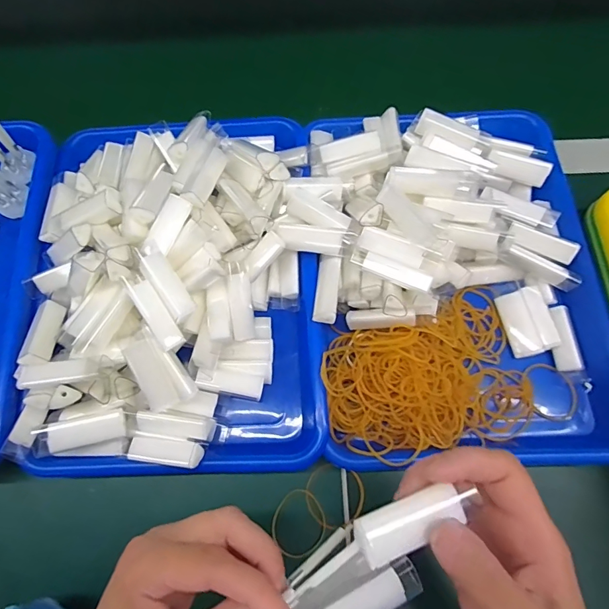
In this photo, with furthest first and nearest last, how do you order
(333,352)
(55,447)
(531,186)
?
(531,186)
(333,352)
(55,447)

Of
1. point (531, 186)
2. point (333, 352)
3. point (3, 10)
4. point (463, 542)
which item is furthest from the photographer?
point (3, 10)

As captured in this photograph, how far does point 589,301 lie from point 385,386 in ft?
0.649

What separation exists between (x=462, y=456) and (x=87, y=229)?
313mm

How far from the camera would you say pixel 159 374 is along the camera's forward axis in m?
0.303

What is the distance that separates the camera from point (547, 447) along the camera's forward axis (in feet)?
1.117

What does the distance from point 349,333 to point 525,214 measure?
192 millimetres

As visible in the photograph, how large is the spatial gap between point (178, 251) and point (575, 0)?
1.536 m

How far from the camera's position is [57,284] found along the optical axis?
1.106 feet

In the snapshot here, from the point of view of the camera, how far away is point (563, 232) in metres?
0.403

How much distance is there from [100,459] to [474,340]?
0.323 metres

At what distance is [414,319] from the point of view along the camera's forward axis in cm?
35.6

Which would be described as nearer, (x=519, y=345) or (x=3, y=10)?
(x=519, y=345)

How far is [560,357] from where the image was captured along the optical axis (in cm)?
37.4

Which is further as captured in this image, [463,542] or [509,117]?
[509,117]

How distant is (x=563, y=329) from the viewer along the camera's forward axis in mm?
375

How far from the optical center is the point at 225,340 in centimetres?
33.4

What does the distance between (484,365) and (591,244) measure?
143 mm

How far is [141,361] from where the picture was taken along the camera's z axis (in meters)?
0.299

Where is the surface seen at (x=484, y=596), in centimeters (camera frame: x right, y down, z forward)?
(7.9, 13.1, 19.2)

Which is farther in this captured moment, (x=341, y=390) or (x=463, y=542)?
(x=341, y=390)

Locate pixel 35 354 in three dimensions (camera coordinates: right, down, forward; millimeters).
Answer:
(-208, 39, 298)

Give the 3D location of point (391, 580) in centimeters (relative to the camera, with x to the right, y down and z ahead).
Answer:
(4.0, 13.1, 19.9)
